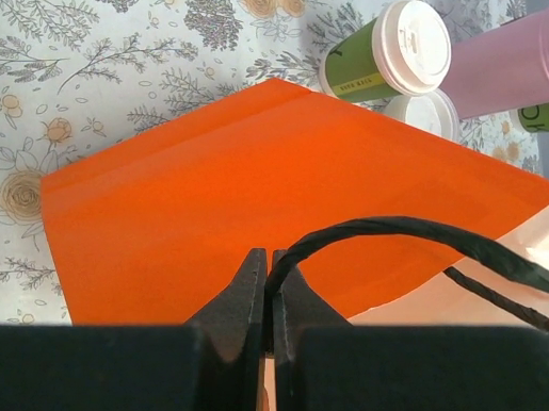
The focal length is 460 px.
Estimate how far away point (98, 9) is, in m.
0.380
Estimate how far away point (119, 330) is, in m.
0.035
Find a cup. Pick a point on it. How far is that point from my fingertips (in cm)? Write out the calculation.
Where the fingertips would meet: pixel (272, 253), depth ≈ 14.9 cm
Cup: pixel (388, 62), depth ≈ 40.4 cm
Ahead = object depth − fingertip depth = 40.4 − 14.9 = 25.5 cm
Right of the fingertips ≈ 9.9 cm
Down from the fingertips ≈ -13.7 cm
Straight-line distance = √(ahead² + right² + down²) = √(25.5² + 9.9² + (-13.7)²) = 30.6 cm
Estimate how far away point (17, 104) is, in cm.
34.5
